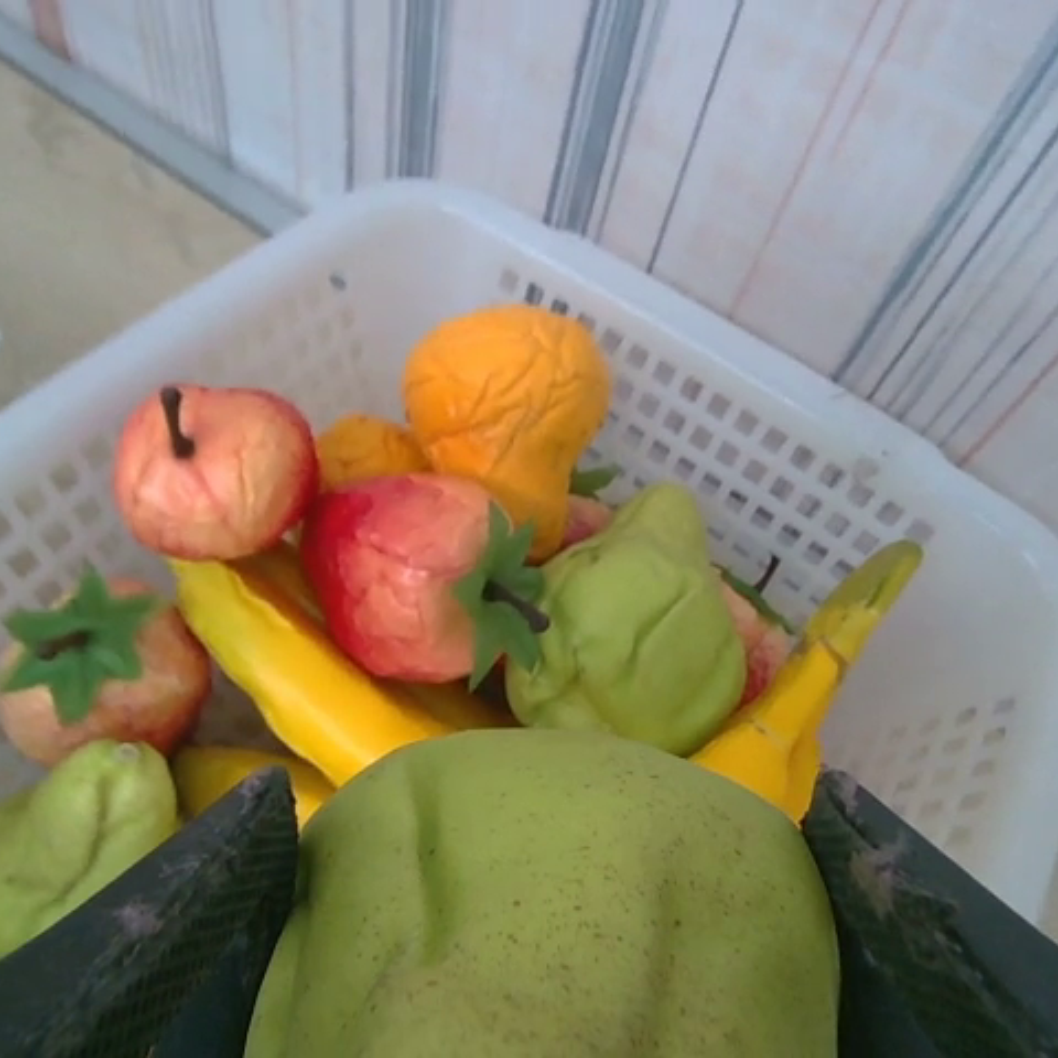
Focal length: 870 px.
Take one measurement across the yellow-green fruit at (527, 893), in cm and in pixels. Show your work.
Physical span ≈ 5.2 cm
Edges: (305, 893), (825, 893)
Span in pixels = 825 − 305 = 520 px
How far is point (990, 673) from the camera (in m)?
0.23
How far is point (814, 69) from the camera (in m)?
0.26
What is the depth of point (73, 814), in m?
0.19
